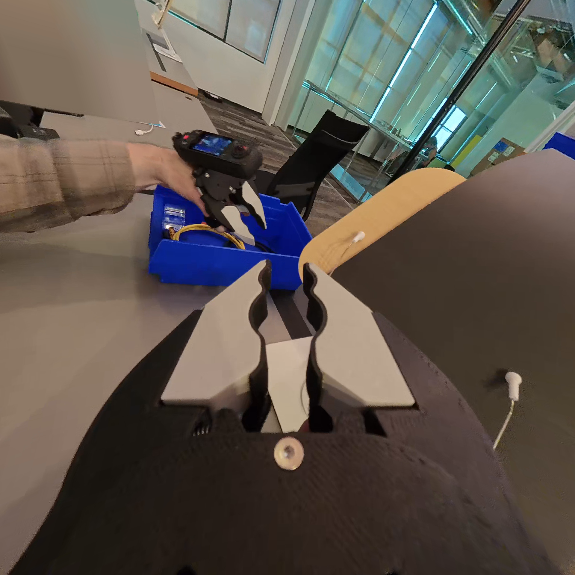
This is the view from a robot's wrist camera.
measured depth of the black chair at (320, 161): 1.24 m.
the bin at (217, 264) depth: 0.40 m.
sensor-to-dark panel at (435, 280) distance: 0.26 m.
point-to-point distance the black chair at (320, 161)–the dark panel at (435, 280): 1.17 m.
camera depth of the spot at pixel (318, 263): 0.30 m.
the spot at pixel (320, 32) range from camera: 3.83 m.
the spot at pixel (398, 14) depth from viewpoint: 4.23 m.
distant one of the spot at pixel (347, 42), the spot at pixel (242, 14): The spot at pixel (347, 42).
